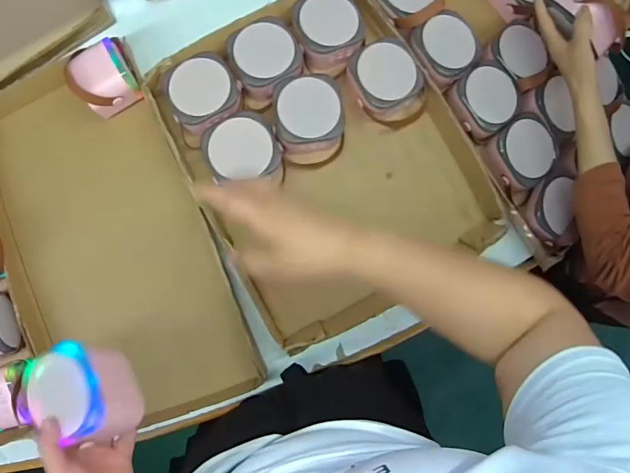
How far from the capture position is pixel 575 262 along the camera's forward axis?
71.5 centimetres

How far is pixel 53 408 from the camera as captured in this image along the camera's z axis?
0.360 meters

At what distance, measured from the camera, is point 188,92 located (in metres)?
0.572

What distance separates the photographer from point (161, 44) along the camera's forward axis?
64.4 cm

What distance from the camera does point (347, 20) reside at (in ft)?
1.943

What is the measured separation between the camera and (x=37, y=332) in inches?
22.86

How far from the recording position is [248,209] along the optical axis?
1.360 feet

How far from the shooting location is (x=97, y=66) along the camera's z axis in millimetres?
552
